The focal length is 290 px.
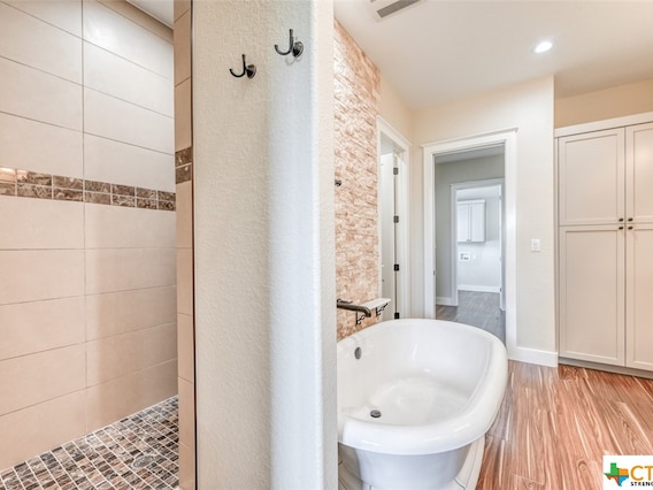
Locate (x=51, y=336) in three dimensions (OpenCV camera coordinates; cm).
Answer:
(-150, 50, 165)

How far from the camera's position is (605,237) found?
2517mm

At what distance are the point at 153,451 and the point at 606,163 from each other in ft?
13.0

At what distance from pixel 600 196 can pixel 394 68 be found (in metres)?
2.17

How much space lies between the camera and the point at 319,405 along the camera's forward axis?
74 cm

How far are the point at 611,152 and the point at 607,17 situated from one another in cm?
108

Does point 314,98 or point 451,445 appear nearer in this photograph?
point 314,98

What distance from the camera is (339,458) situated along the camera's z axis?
113 cm

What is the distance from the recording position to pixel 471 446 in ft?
4.58

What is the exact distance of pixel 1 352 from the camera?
149 cm

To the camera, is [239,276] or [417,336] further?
[417,336]

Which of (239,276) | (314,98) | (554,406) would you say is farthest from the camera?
(554,406)

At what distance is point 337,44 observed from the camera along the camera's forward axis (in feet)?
6.58

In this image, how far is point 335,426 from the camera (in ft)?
2.65

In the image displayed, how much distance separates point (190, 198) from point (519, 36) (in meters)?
2.62

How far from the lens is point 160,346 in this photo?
214 cm

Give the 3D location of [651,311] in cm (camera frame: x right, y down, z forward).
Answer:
(272, 55, 234)

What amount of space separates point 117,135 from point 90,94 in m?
0.24

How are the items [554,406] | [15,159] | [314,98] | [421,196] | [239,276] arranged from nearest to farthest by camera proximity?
[314,98] → [239,276] → [15,159] → [554,406] → [421,196]

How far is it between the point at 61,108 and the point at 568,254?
4.00 meters

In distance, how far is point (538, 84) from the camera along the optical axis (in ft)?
8.80

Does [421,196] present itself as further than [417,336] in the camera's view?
Yes

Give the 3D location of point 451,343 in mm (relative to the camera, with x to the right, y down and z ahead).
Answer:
(952, 748, 2182)
